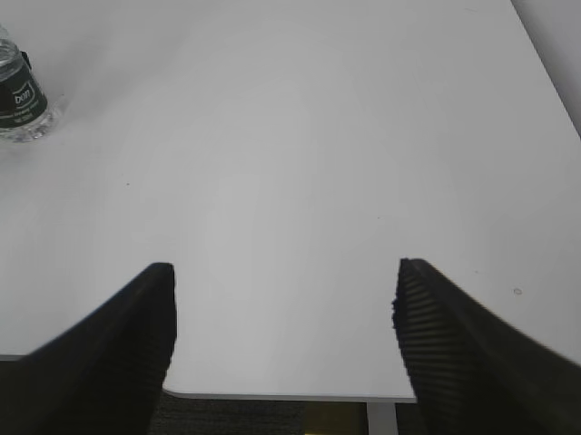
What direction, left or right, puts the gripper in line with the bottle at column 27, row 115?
left
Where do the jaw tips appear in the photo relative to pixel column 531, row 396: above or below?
above
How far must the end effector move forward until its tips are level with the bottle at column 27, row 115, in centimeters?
34.6
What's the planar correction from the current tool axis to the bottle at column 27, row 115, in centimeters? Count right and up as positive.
-25.1, -3.3
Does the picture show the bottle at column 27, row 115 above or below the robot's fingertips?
above
